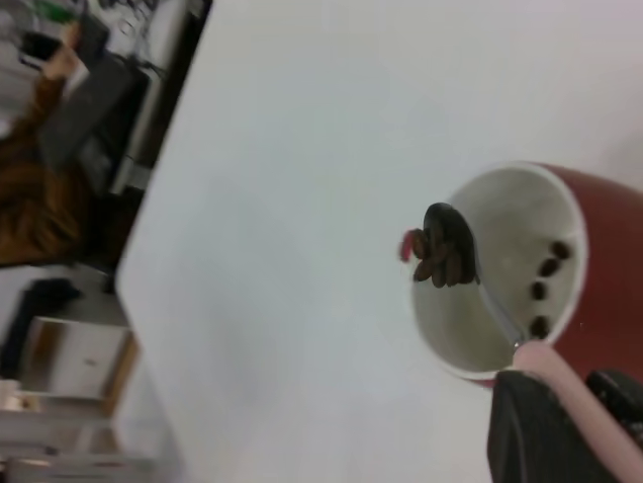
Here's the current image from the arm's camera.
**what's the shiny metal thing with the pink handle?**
a spoon

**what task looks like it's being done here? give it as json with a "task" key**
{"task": "scooping dark brown bean-like pieces with a spoon at a cup"}

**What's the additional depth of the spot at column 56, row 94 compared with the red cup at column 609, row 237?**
~191.0 cm.

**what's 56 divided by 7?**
it's 8

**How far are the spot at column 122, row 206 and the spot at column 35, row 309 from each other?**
~146.1 cm.

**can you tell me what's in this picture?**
a gripper holds a pink-handled spoon with dark brown bean-like pieces on it at the mouth of a red cup with a white inside, over a white surface with a blurry room in the background.

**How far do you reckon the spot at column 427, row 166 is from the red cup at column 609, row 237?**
~19.8 cm.

